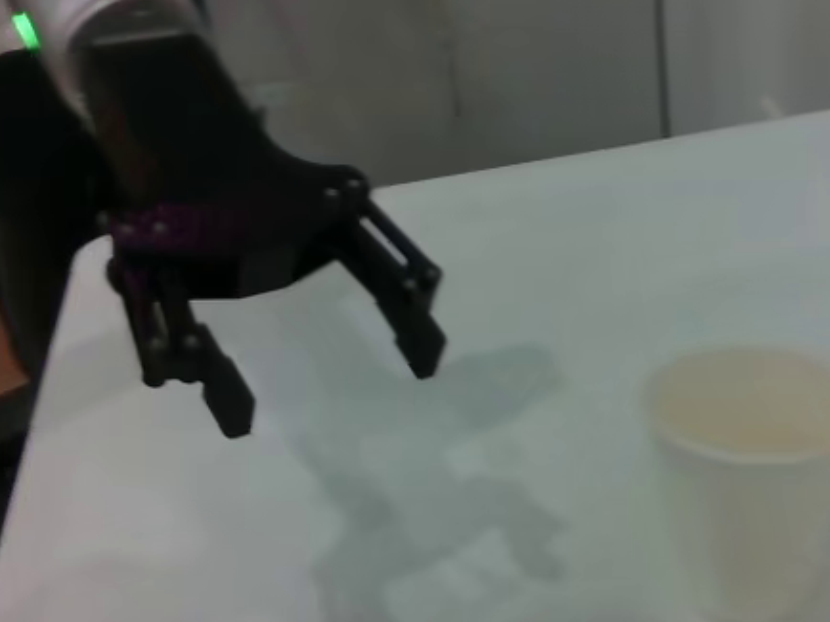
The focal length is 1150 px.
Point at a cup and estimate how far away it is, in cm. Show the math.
Pixel: (754, 425)
Opposite edges: (753, 349), (753, 621)
Size in pixels = 621 - 349 = 272 px
Physical size ≈ 9.9 cm
Distance = focal length · physical size / size in pixels = 1150 · 9.9 / 272 = 41.9 cm
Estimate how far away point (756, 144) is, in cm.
77.6
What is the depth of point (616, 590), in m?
0.442
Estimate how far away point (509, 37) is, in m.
2.031
